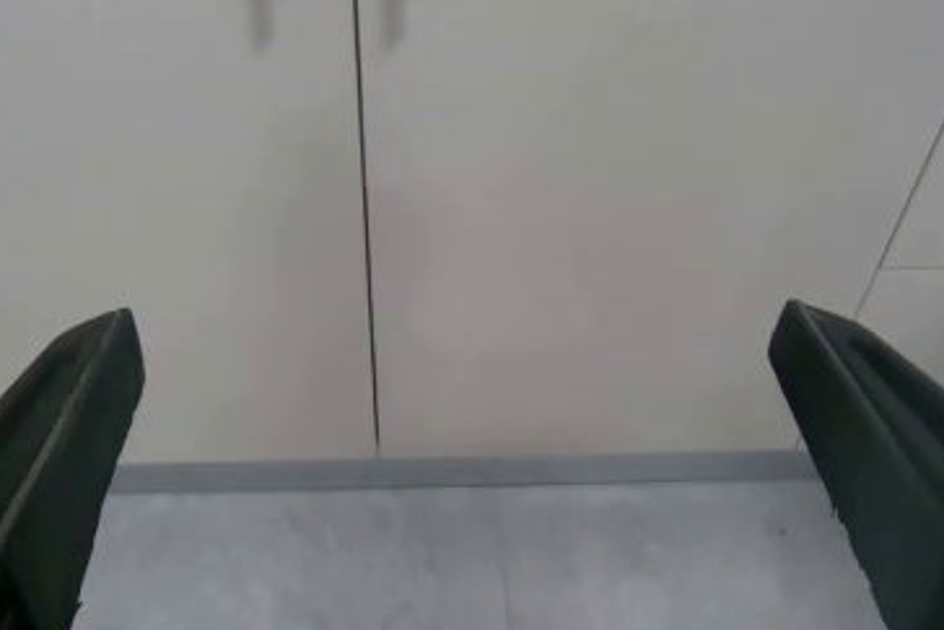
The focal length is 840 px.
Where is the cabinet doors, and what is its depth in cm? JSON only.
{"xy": [610, 156], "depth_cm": 62.4}
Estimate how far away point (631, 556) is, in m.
0.913
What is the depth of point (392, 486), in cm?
95.8
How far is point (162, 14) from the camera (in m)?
0.538
